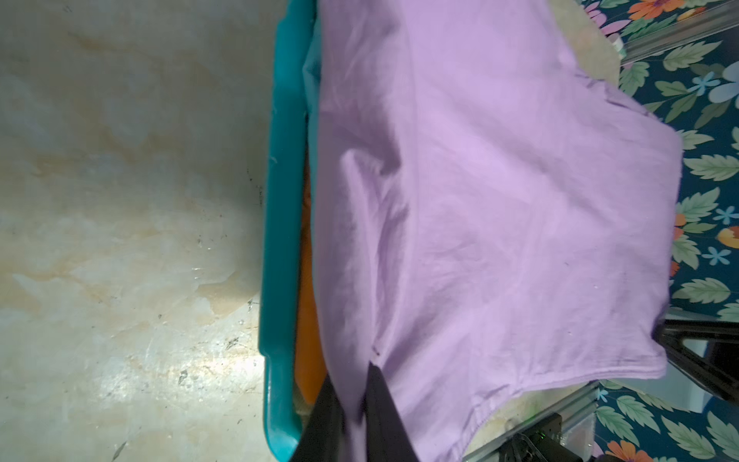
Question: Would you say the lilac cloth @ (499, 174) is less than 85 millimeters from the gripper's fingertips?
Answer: No

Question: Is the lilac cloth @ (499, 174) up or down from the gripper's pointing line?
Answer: Up

